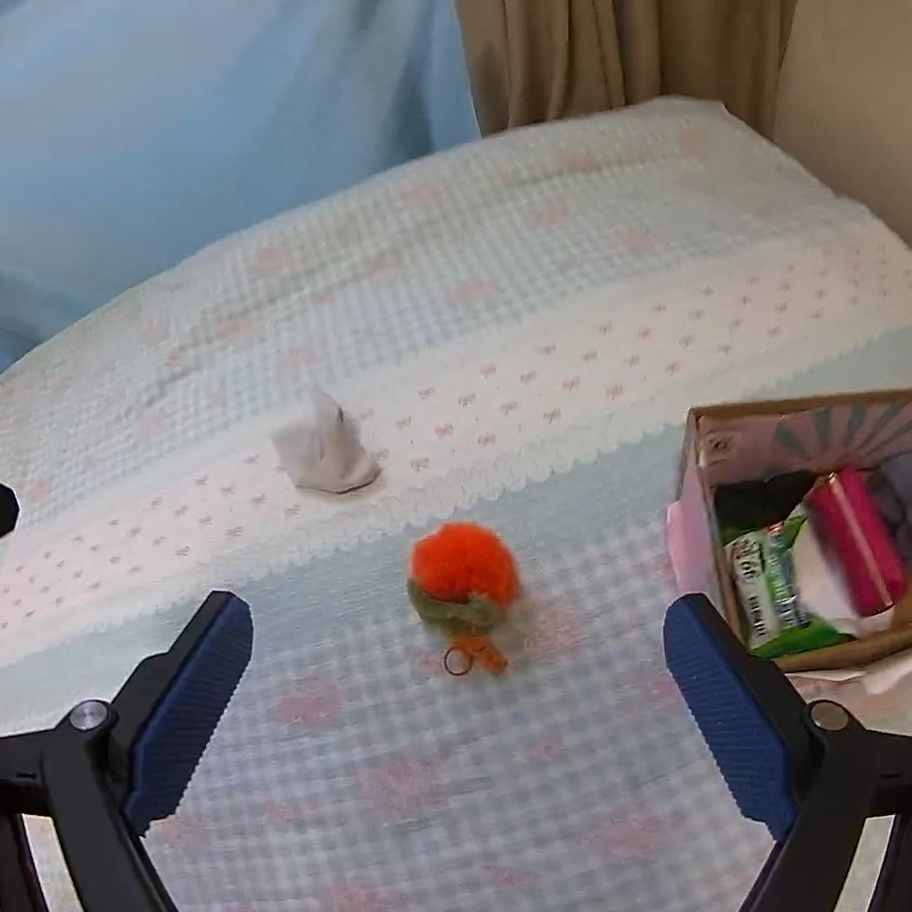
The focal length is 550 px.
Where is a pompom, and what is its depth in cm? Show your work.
Location: (459, 559)
Edge pixels: (411, 555), (515, 570)
Span in the image = √((515 − 411)² + (570 − 555)²) = 105 px
Physical span ≈ 7.1 cm
Distance from the camera = focal length × physical span ÷ span in the image = 550 × 7.1 ÷ 105 = 37.2 cm
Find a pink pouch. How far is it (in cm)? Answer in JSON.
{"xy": [850, 527], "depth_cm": 28.8}
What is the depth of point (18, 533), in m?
0.507
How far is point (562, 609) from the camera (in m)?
0.367
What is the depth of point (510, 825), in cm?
28.9
